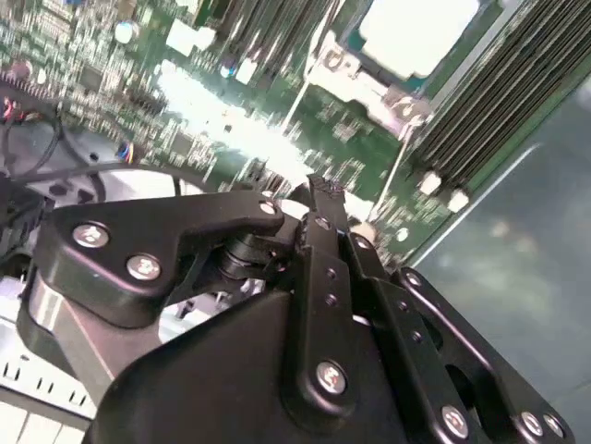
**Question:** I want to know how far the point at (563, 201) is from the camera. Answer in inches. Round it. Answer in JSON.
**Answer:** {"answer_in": 8}

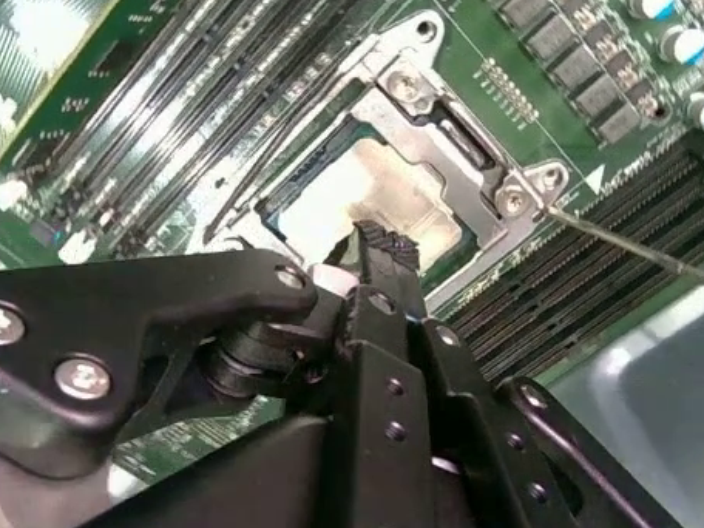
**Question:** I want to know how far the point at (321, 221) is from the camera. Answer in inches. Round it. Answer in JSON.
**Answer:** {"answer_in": 7}

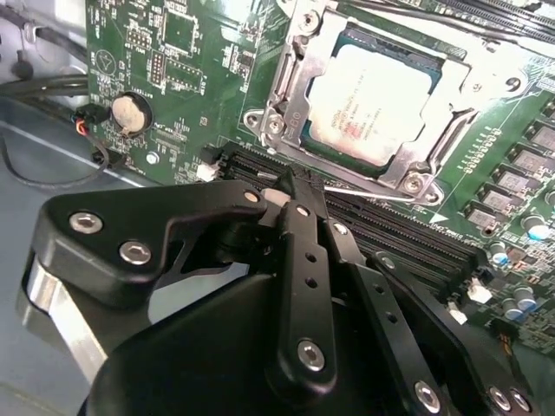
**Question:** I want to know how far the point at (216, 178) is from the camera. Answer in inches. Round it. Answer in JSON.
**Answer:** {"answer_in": 7}

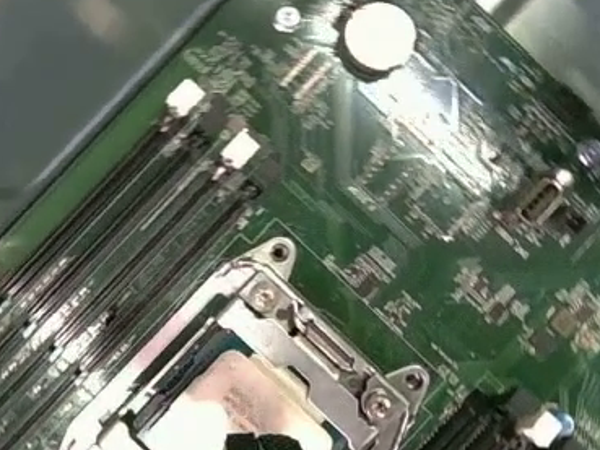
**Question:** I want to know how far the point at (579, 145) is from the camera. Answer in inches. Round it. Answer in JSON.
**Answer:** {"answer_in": 8}

